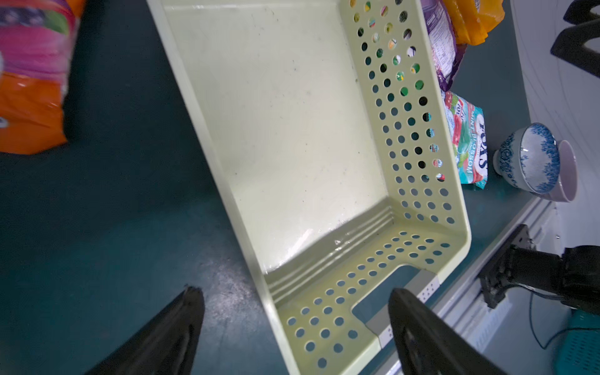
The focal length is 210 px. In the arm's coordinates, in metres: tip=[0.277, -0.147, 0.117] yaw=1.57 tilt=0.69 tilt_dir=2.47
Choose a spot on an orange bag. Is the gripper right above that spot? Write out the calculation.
Orange bag: pixel (476, 16)
Going straight down, the gripper lands at: (244, 247)
Gap right in the image: about 0.305 m
Gap up in the image: about 0.272 m
Image right, in the arm's axes = (cos(yaw), sin(yaw)) = (cos(1.57), sin(1.57)) = (0.001, 1.000)
Image up, in the arm's axes = (-sin(yaw), cos(yaw)) = (-1.000, 0.001)
Move = gap right * image right + gap up * image up = 0.305 * (0.001, 1.000) + 0.272 * (-1.000, 0.001) = (-0.272, 0.305) m
Target = tip + move = (0.277, -0.147) + (-0.272, 0.305) = (0.005, 0.158) m
Distance to move = sqrt((-0.272)^2 + 0.305^2) = 0.409 m
Lined up (within 0.02 m)? 0.409 >= 0.02, so no
